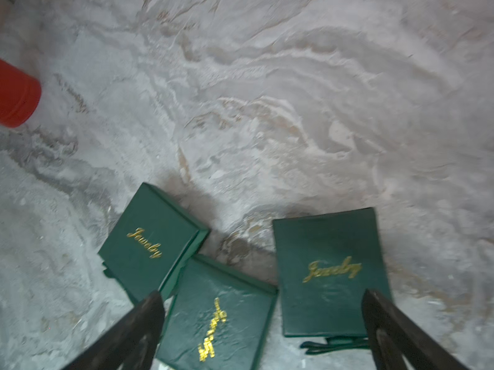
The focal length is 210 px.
<question>Within 38 millimetres, is the end effector aimed at the dark green box at x=208, y=281?
A: Yes B: No</question>
<answer>B: No</answer>
<question>Align with the smaller green box at x=156, y=236: left or right?
A: left B: right</question>
<answer>A: left</answer>
<question>Camera distance of the dark green box at x=208, y=281?
A: 192 millimetres B: 420 millimetres</question>
<answer>A: 192 millimetres</answer>
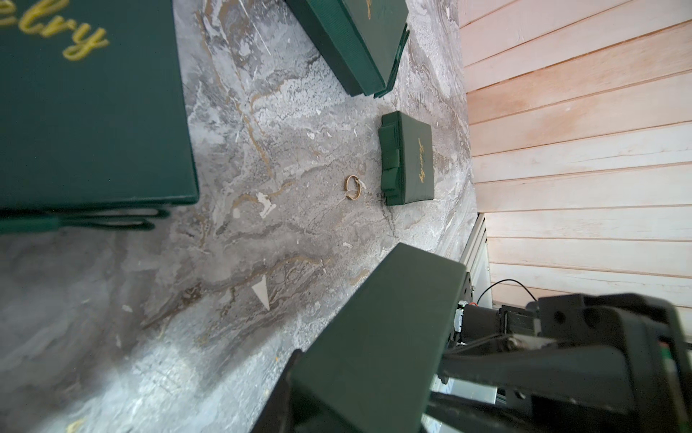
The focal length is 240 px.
<question>Within 30 millimetres, is the end effector aimed at the smaller green box at x=407, y=184?
A: Yes B: No</question>
<answer>B: No</answer>
<question>Align with the dark green box at x=356, y=32: left or right?
A: right B: left</question>
<answer>A: right</answer>
<question>Camera distance of the dark green box at x=356, y=32?
A: 57 millimetres B: 93 millimetres C: 253 millimetres D: 154 millimetres</question>
<answer>D: 154 millimetres</answer>
